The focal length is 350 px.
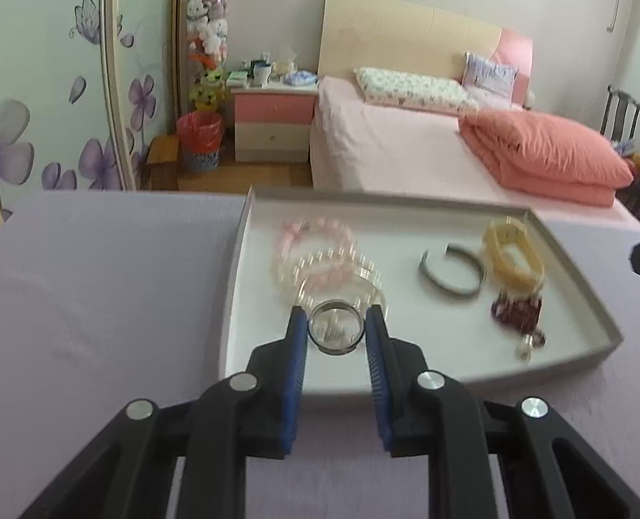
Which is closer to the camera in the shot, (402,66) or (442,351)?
(442,351)

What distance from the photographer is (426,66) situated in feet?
6.062

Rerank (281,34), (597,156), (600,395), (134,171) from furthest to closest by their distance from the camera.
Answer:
(281,34)
(134,171)
(597,156)
(600,395)

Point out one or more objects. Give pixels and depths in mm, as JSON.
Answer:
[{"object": "tray", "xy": [571, 268], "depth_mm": 289}, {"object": "tabletop", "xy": [75, 316], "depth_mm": 229}]

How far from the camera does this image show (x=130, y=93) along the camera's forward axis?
124.1 cm

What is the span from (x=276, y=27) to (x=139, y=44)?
2.808 ft

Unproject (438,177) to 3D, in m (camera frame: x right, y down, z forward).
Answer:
(0.409, -0.280, 1.113)

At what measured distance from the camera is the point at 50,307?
22.9cm

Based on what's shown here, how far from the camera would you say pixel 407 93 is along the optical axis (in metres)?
1.568

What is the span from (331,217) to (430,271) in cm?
11.1

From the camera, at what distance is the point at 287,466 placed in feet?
0.578

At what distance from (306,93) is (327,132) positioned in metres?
0.441

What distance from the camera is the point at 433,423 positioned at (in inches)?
2.63

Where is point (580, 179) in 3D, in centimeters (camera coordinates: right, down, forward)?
(101.6, -29.3, 103.5)

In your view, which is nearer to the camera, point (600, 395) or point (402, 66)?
point (600, 395)

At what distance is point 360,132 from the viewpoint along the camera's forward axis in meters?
1.326

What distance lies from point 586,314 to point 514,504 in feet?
1.010

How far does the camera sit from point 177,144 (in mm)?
1586
